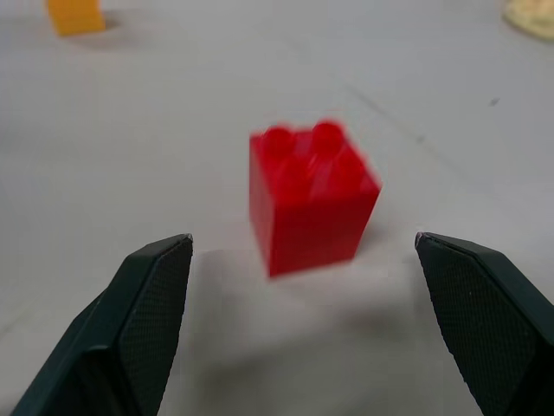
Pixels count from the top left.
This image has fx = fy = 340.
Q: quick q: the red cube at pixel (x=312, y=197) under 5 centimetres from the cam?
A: no
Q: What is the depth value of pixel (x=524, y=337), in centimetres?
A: Estimated at 5.9 centimetres.
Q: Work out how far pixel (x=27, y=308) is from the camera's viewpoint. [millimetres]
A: Looks like 98 millimetres.
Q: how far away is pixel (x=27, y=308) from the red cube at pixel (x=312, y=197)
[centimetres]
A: It's about 8.8 centimetres.
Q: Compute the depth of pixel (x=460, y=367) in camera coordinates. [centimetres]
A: Roughly 7.8 centimetres from the viewpoint.
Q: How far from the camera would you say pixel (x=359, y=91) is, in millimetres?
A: Estimated at 198 millimetres.
